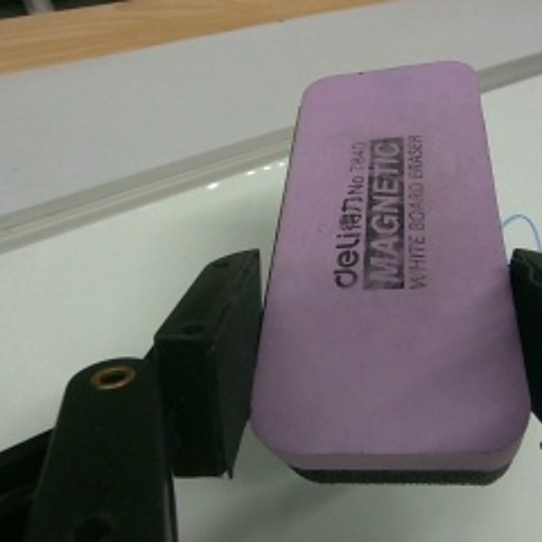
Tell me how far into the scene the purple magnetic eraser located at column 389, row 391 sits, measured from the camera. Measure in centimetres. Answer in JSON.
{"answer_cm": 8.5}

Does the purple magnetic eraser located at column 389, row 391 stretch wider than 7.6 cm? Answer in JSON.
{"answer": false}

